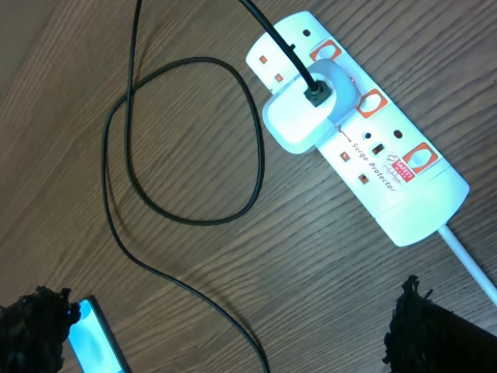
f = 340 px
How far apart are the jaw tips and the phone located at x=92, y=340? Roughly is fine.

~0.42 m.

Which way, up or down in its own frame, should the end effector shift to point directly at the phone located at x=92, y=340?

Down.

